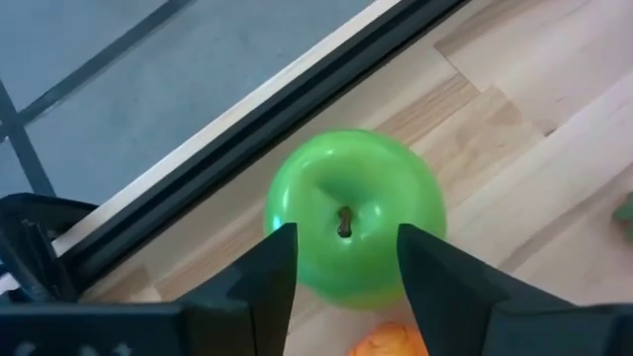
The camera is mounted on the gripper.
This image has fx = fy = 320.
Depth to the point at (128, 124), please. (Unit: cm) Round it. 120
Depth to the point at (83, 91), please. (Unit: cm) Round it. 126
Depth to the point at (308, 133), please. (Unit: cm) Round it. 20
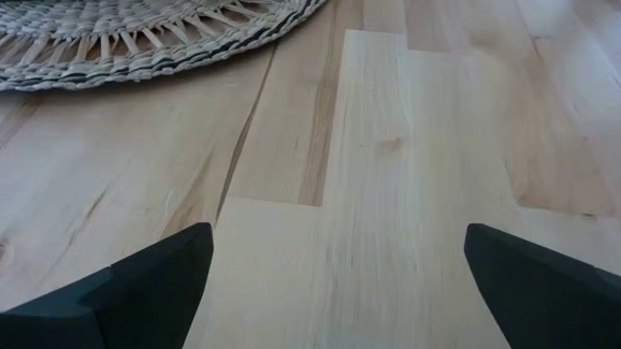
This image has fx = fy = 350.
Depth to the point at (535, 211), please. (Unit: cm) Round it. 15
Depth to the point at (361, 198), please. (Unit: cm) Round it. 16
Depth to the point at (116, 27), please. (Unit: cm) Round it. 23
